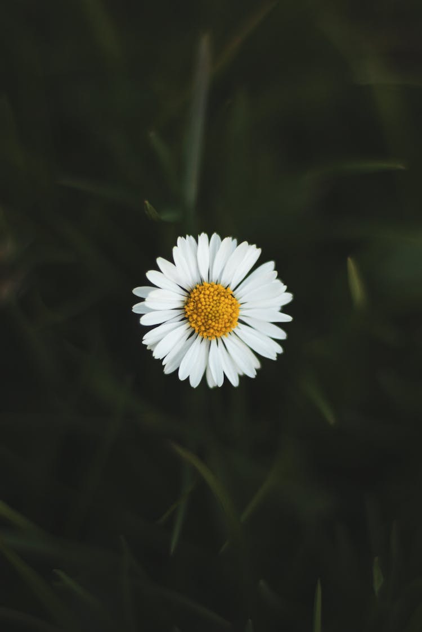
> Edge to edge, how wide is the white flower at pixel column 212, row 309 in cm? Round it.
2
